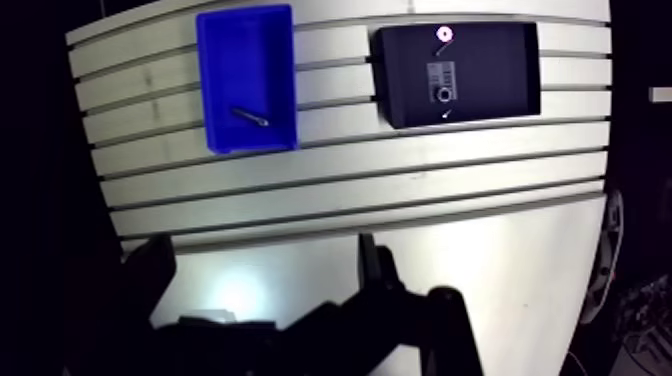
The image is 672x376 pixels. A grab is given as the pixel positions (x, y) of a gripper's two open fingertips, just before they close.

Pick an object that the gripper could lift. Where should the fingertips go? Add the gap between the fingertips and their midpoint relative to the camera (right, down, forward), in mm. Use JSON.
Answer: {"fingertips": [[373, 95], [405, 79]], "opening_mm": 45, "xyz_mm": [70, -135, 451]}

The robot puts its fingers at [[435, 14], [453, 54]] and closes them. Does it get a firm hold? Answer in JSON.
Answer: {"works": true}

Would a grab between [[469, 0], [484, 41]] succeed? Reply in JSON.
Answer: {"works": false, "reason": "misses"}

